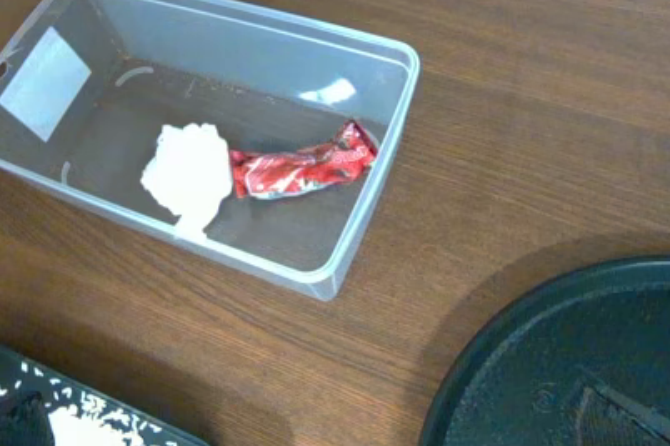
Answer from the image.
Q: At a 10 cm opening, is the white tissue at (189, 168) narrow enough for the gripper fingers?
A: Yep.
Q: Would moving the white tissue at (189, 168) left or right bring it to the horizontal centre of the image?
A: Right.
